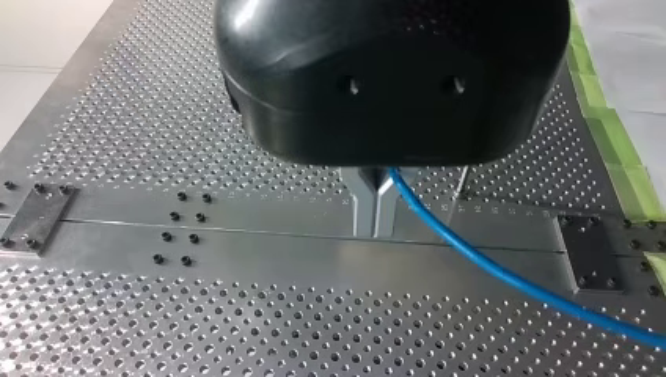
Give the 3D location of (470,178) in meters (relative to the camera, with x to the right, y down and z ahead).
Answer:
(0.168, -0.032, 0.607)

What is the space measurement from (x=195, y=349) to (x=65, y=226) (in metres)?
0.227

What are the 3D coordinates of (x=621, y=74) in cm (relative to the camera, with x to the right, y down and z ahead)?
(45.3, -20.6, 76.6)

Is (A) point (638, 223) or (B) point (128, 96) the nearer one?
(A) point (638, 223)

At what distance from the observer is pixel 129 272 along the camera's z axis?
20.00 inches

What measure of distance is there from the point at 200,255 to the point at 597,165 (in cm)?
51.1

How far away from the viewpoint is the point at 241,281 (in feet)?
1.650

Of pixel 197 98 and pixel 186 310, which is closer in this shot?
pixel 186 310

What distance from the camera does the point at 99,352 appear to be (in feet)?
1.481

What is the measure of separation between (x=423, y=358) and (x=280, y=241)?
0.199 metres

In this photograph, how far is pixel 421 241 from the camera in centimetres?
54.2

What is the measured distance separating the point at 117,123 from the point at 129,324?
316 millimetres

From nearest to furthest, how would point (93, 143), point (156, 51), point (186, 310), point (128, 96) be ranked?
point (186, 310), point (93, 143), point (128, 96), point (156, 51)

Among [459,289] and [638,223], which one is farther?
[638,223]

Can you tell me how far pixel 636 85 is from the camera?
29.52 inches

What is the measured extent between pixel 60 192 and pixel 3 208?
65 millimetres

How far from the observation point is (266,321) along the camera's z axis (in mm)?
477

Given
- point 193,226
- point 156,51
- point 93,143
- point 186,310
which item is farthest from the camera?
point 156,51

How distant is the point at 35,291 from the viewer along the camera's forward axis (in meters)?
0.493

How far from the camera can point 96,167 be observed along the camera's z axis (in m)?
0.607

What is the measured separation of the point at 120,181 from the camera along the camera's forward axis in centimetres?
59.3

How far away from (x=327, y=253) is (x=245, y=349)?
0.135 m

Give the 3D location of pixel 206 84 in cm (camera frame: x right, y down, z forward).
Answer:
(-19.9, -18.1, 72.4)
